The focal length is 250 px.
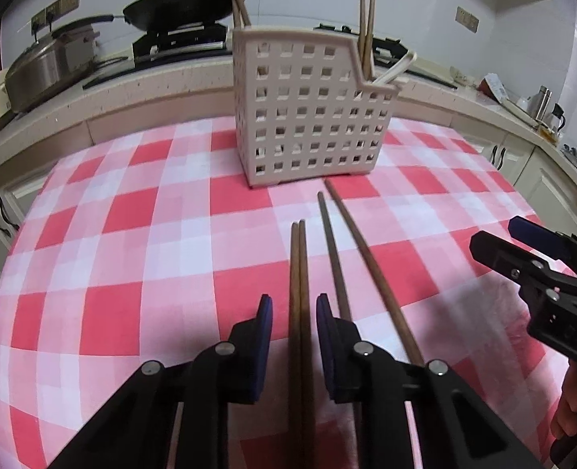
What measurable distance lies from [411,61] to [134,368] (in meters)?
0.321

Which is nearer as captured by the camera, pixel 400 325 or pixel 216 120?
pixel 400 325

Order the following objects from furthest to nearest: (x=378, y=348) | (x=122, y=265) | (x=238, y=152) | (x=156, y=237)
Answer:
(x=238, y=152), (x=156, y=237), (x=122, y=265), (x=378, y=348)

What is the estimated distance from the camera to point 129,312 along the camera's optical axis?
14.3 cm

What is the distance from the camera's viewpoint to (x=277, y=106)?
17.7 cm

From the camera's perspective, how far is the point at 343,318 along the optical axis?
153 mm

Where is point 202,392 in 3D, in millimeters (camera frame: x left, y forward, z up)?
(25, 57, -45)

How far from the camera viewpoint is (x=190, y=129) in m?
0.324

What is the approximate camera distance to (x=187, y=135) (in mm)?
312

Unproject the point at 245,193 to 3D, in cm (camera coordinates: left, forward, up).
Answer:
(4.1, 23.1, 4.0)

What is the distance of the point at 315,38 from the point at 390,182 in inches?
7.06

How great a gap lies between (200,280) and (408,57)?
257mm

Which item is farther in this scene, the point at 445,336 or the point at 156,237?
the point at 156,237

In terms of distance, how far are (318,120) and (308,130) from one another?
0.040 feet

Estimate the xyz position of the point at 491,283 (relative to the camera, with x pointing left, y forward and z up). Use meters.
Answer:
(-0.197, 0.176, -0.046)

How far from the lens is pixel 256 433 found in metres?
0.103

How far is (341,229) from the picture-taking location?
0.207m

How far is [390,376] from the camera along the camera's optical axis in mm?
62

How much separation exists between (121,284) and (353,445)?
0.635ft

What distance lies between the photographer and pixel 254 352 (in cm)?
8.0

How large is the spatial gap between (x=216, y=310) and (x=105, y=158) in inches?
11.85

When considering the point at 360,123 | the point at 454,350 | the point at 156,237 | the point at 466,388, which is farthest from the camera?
the point at 360,123

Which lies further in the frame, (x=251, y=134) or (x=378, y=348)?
(x=251, y=134)
